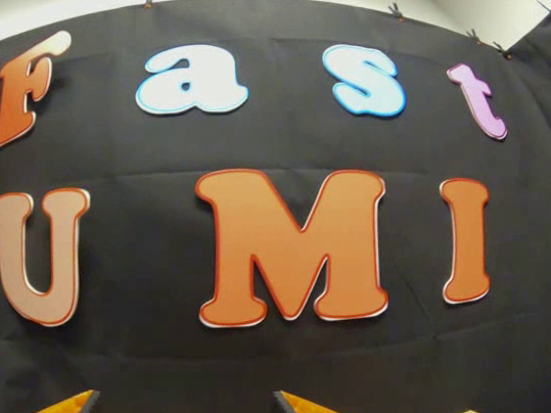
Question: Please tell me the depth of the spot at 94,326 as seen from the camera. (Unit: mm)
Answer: 568 mm

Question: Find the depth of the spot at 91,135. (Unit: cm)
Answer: 63.4 cm

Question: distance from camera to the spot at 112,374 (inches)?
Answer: 22.2 in

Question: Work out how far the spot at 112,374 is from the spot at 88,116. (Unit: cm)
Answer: 68.6 cm

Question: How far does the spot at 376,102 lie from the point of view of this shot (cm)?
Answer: 73.0 cm

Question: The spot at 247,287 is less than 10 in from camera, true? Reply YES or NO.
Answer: NO

